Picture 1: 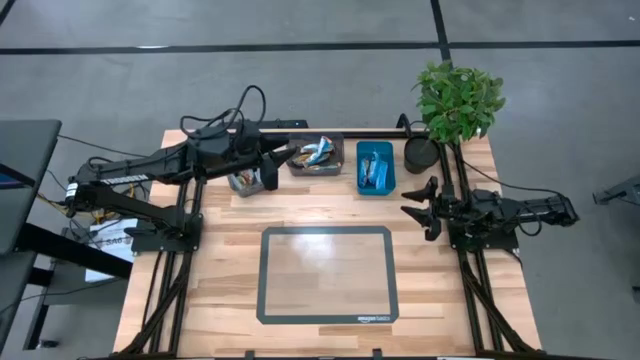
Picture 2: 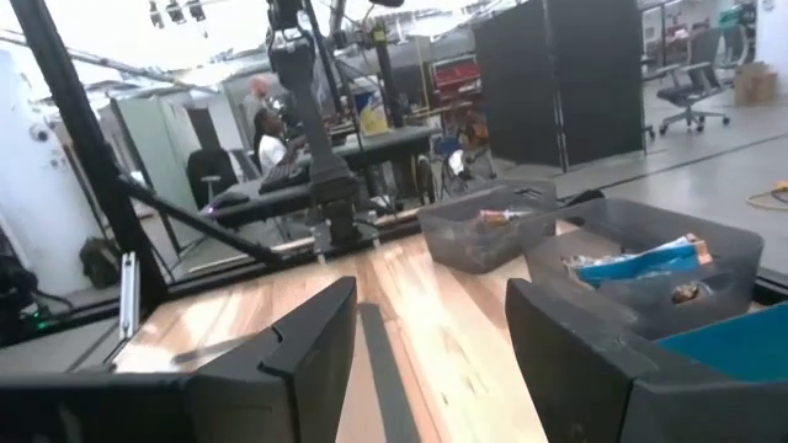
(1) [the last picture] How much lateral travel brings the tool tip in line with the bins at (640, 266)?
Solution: Something like 8.9 in to the right.
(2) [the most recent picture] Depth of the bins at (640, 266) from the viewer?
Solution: Approximately 15.2 in.
